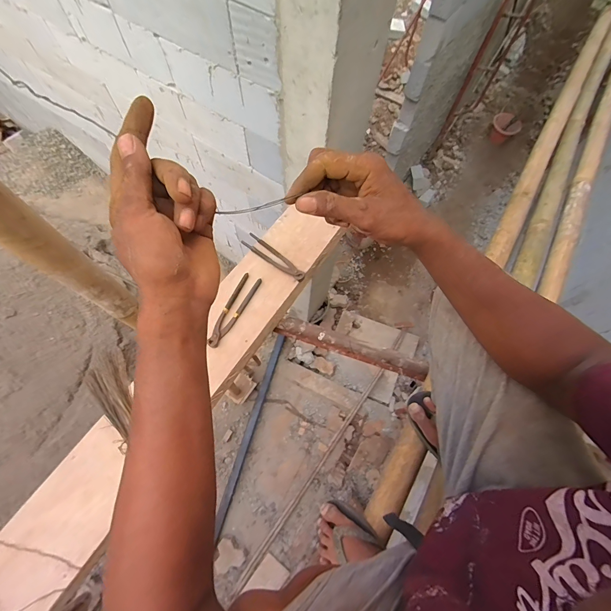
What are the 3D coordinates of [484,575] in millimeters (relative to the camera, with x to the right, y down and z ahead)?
(172, 260, 298)

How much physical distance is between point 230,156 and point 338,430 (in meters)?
2.143

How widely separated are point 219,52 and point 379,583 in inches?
57.68

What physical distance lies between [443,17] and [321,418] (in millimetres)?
2791

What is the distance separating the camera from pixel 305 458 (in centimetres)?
247.6

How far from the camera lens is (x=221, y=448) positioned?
2.368 metres

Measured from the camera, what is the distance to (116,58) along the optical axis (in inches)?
60.13

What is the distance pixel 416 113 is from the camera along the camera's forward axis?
2.386m

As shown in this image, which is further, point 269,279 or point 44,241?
point 269,279

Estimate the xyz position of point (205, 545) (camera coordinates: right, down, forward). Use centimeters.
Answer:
(-8.6, 20.8, 26.8)

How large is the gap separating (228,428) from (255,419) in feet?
0.781

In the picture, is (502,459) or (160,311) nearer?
(160,311)

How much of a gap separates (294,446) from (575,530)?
2497 mm

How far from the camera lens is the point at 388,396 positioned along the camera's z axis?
106.45 inches

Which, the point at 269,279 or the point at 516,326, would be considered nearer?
the point at 516,326

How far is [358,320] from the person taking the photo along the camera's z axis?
2900mm

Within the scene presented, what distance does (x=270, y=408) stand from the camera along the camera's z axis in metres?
2.628

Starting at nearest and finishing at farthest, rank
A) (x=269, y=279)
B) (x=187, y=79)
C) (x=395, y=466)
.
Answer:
(x=395, y=466)
(x=269, y=279)
(x=187, y=79)

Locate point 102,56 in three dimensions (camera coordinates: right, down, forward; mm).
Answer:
(-1048, -1282, 1598)

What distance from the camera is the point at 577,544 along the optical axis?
245 millimetres

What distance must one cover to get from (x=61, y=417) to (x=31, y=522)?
182.4 centimetres

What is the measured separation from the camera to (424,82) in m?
2.142

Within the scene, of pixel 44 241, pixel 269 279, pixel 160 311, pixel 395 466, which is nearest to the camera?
pixel 160 311
